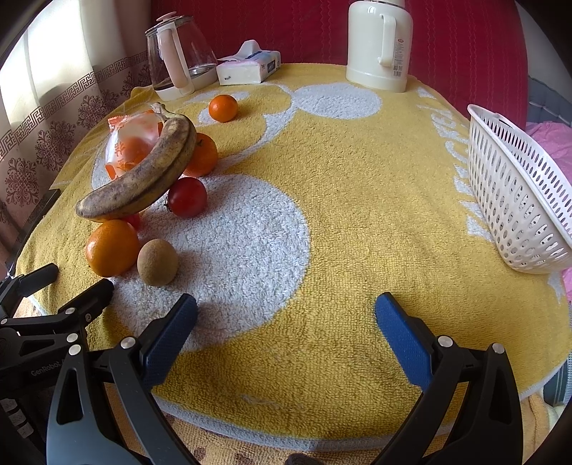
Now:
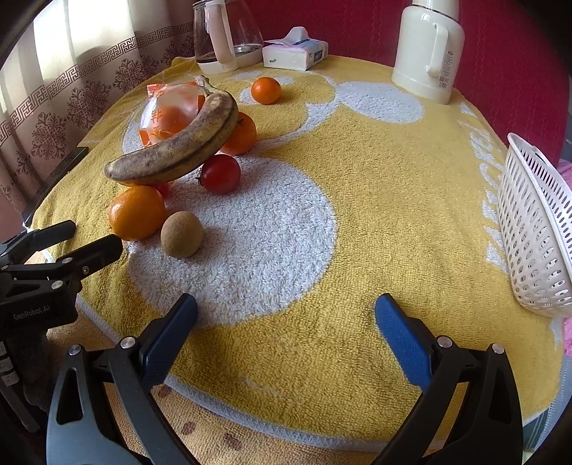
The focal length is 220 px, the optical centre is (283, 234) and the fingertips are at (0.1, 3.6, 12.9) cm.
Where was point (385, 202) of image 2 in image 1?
[354, 197]
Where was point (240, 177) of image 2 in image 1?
[207, 197]
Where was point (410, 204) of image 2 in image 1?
[380, 194]
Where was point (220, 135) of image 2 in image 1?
[181, 159]
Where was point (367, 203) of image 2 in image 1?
[336, 201]
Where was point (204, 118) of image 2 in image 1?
[163, 144]
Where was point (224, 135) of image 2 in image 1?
[185, 158]
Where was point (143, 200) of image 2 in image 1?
[116, 234]
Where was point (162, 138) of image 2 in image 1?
[127, 170]
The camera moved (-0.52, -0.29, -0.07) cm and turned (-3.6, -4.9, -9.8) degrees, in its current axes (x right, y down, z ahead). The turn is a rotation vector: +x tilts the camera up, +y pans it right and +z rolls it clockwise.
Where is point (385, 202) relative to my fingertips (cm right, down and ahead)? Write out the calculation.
In image 1: (354, 197)
Lens distortion: small
Corrected for the turn = (354, 197) rotated by (3.6, 4.9, 9.8) degrees = (383, 196)
Parallax in y = 196 − 202 = -6 px, too small to triangulate
Depth ≈ 14.9 cm
Right of the camera ≈ 7.6 cm
Down from the camera ≈ -2.4 cm
Offset = (right, down, depth) − fingertips = (7.6, -2.4, 14.9) − (0.1, 3.6, 12.9) = (7.5, -6.0, 2.0) cm
Would closing now pinch that exact spot? no
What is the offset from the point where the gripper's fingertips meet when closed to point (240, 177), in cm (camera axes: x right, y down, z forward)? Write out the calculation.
In image 1: (207, 197)
Lens distortion: small
Corrected for the turn = (207, 197) rotated by (3.6, 4.9, 9.8) degrees = (235, 173)
Parallax in x = 235 − 240 = -5 px, too small to triangulate
Depth ≈ 15.8 cm
Right of the camera ≈ -3.2 cm
Down from the camera ≈ -4.3 cm
Offset = (right, down, depth) − fingertips = (-3.2, -4.3, 15.8) − (0.1, 3.6, 12.9) = (-3.3, -7.9, 2.9) cm
Would closing now pinch that exact spot? no
